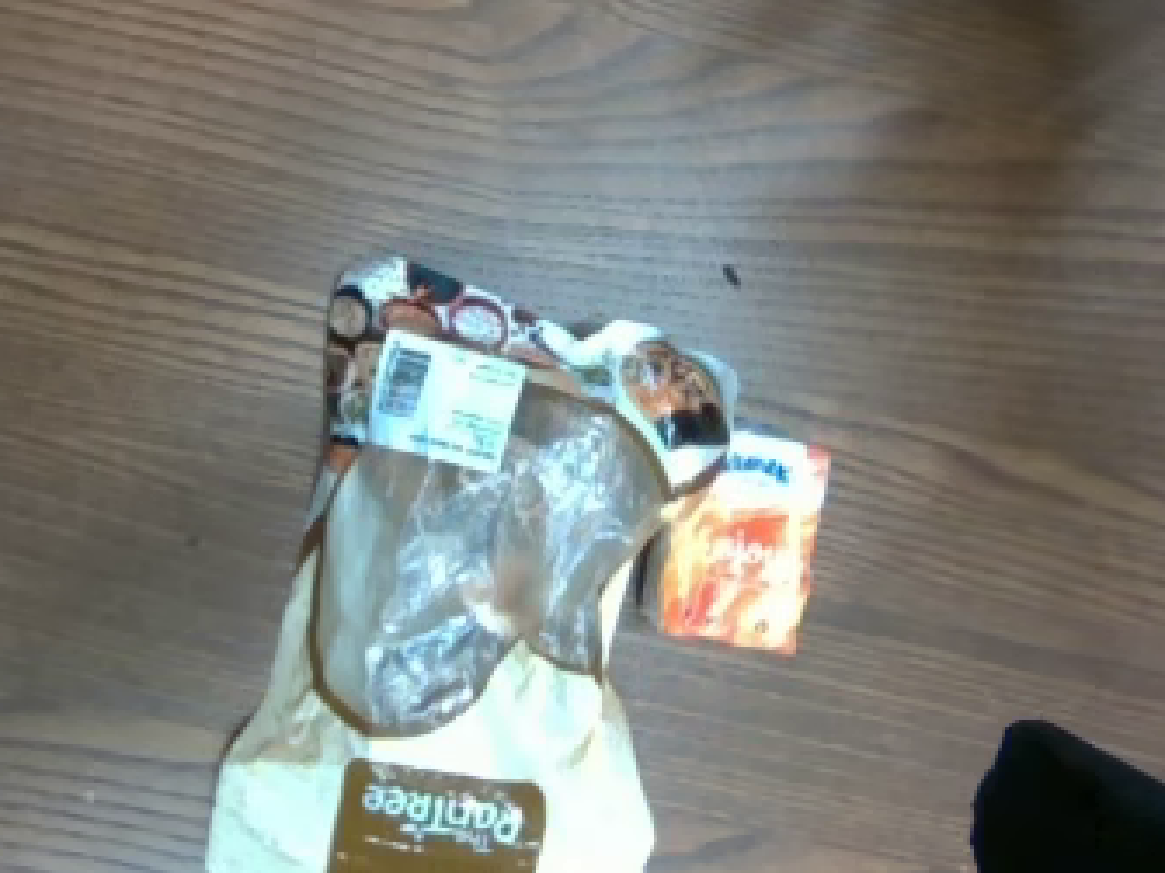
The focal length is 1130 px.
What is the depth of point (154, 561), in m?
0.398
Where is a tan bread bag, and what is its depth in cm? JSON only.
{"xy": [432, 798], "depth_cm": 37.4}
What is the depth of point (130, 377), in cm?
39.7
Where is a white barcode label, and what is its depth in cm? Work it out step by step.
Position in the image: (446, 387)
Edges: (376, 385), (511, 420)
Span in pixels = sqrt((511 - 376)**2 + (420 - 385)**2) = 139 px
True span ~ 4.7 cm
Distance from the camera = focal length * true span / span in pixels = 1130 * 4.7 / 139 = 38.2 cm
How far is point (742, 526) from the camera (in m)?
0.390
